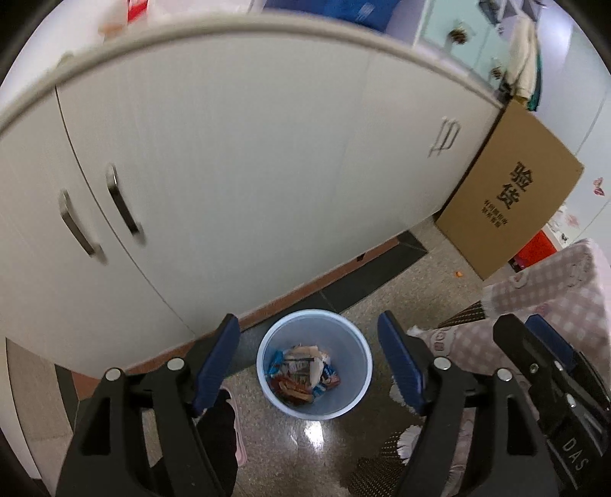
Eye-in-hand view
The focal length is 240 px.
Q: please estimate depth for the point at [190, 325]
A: 542 millimeters
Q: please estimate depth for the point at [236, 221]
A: 364 millimeters
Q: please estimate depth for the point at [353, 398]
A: 435 millimeters
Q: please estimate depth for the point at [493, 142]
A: 707 millimeters
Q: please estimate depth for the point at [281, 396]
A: 592 millimeters
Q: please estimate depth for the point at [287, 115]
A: 261 millimeters
